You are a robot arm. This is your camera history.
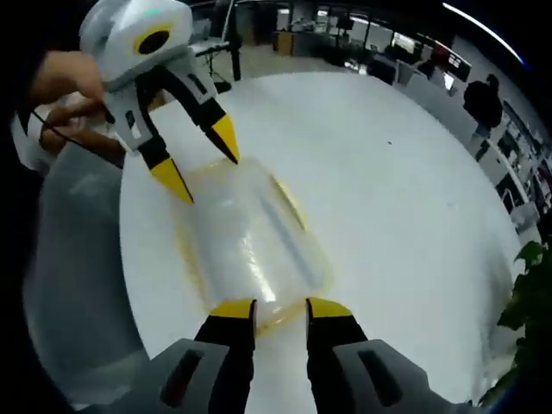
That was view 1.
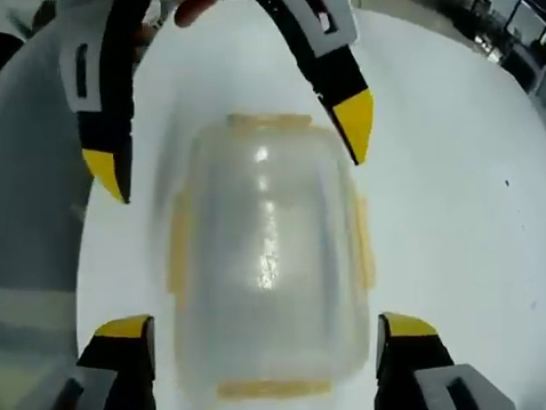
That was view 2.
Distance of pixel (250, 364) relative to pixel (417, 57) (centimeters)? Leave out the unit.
55.8
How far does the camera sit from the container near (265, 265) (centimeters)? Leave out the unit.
20.0
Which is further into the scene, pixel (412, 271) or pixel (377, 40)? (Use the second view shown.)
pixel (377, 40)
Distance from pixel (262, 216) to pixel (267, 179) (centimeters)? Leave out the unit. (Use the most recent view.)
3.7
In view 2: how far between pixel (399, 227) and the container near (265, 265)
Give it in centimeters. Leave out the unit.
13.6
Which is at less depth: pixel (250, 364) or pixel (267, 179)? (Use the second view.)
pixel (250, 364)
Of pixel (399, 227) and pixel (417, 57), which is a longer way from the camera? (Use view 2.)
pixel (417, 57)
